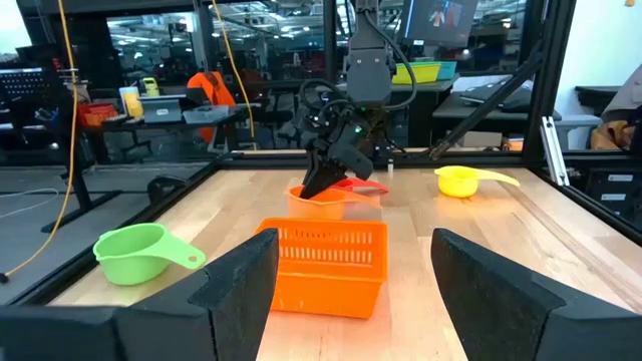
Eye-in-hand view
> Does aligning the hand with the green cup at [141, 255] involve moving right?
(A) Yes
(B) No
B
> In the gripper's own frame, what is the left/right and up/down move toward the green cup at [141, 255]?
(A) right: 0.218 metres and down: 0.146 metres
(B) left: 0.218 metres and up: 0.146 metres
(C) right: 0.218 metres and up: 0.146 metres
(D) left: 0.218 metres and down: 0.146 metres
D
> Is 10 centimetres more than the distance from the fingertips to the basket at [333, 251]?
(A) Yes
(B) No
B
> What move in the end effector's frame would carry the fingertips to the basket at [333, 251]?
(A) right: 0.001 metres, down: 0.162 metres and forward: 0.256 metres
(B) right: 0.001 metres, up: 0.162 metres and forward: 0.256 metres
A
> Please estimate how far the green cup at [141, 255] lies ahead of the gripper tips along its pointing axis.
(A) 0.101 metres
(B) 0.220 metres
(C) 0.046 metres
B
